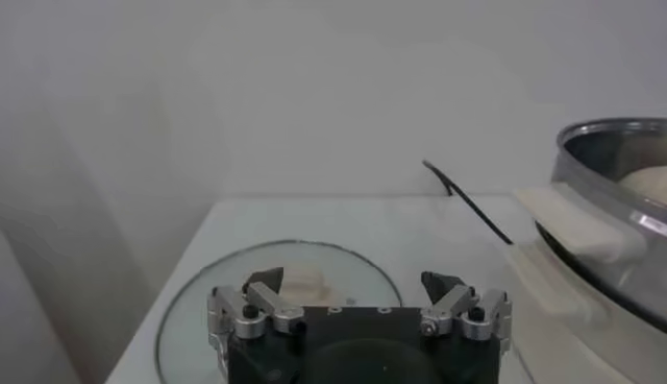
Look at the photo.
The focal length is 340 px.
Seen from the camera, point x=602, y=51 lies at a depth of 54.4 cm.
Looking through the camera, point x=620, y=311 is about 22.7 cm away.
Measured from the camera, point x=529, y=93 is 57.6 cm away.
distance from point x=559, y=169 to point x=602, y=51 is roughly 40.9 cm
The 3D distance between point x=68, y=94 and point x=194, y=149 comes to 20.7 cm.
